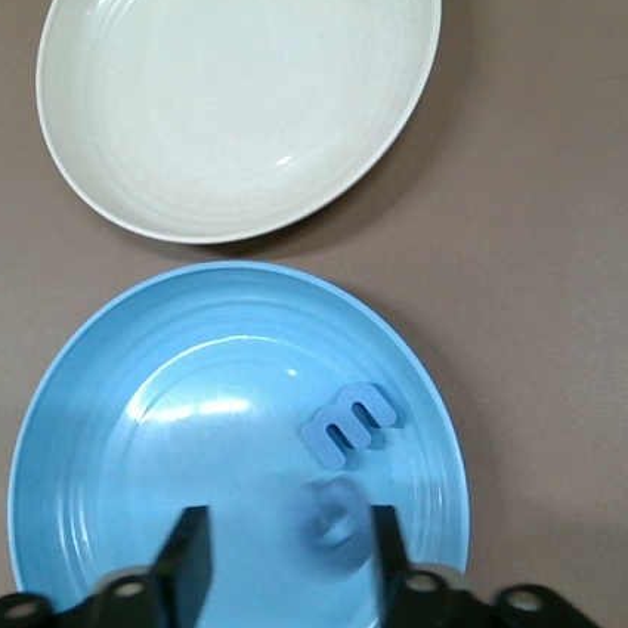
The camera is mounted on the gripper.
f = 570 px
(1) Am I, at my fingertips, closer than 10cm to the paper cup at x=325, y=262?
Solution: Can't see any paper cup
(2) Give a pixel on a blurred blue letter, and its distance along the optical axis in centimeters.
Solution: x=331, y=522, 23.1cm
(3) In the end effector frame, what up/down move lines me up with the cream plate at x=235, y=101 in centimeters?
Solution: up 15.3
(4) Locate a blue plate with one point.
Solution: x=147, y=411
